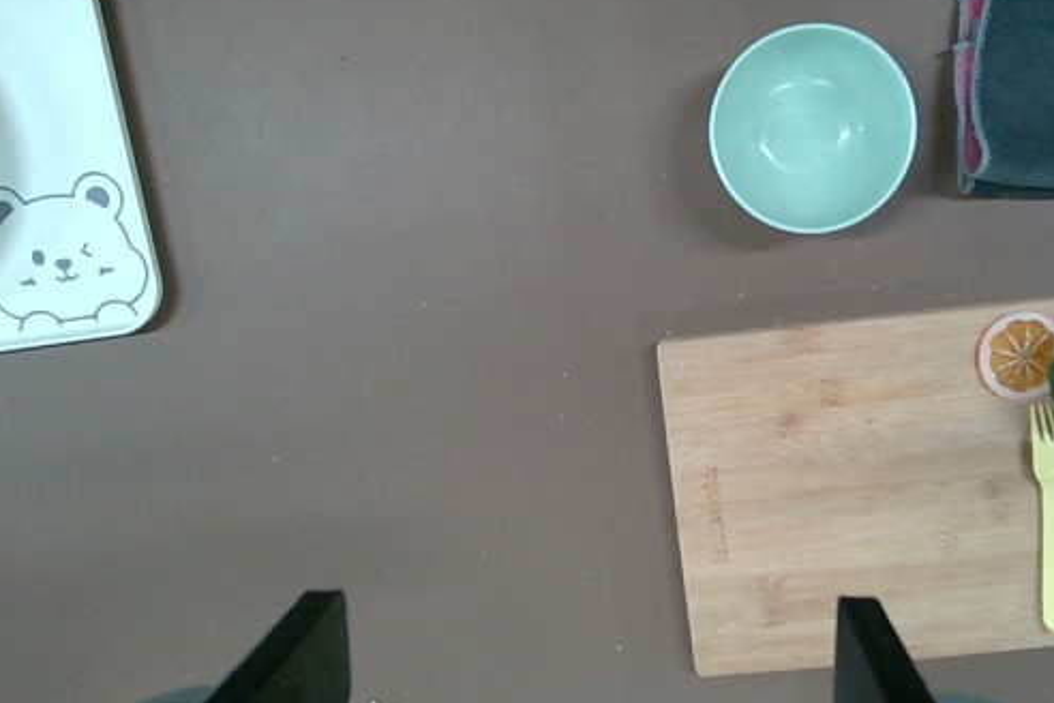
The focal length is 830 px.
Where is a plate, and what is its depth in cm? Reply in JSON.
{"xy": [61, 268], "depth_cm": 57.0}
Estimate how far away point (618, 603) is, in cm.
58.6
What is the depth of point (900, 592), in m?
0.559
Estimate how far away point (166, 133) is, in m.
0.556
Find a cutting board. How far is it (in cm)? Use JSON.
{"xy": [847, 459], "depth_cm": 54.7}
